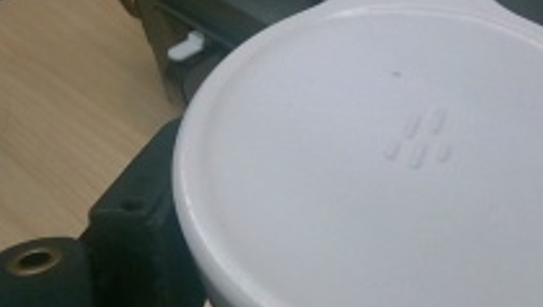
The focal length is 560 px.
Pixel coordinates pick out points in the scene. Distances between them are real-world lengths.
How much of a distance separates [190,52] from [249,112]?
0.896 ft

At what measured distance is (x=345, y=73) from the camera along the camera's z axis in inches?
3.32

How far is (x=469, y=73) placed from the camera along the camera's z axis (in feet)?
0.269

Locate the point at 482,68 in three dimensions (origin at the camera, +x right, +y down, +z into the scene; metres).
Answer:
(0.032, -0.013, 0.082)

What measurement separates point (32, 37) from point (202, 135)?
0.590 metres

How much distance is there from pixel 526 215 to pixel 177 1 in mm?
323

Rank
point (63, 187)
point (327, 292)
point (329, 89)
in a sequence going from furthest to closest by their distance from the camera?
point (63, 187) → point (329, 89) → point (327, 292)

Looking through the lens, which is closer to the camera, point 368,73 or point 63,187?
point 368,73

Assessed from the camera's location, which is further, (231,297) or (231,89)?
(231,89)

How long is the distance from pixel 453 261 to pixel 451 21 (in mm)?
45

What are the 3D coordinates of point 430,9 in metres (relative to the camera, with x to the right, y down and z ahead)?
(0.028, -0.025, 0.094)

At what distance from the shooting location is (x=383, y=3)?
9.7cm

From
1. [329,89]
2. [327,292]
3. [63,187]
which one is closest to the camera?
[327,292]

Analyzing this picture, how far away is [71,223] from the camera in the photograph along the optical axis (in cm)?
44.2

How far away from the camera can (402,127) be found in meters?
0.076

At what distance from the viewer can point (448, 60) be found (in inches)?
3.32

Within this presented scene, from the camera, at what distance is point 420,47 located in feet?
0.285

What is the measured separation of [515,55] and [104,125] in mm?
460

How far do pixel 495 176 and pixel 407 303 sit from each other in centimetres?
2.1

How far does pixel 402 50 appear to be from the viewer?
87mm

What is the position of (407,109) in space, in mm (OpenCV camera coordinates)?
(19, -6, 78)

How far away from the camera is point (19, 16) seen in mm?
636

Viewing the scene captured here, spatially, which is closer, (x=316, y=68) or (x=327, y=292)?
(x=327, y=292)
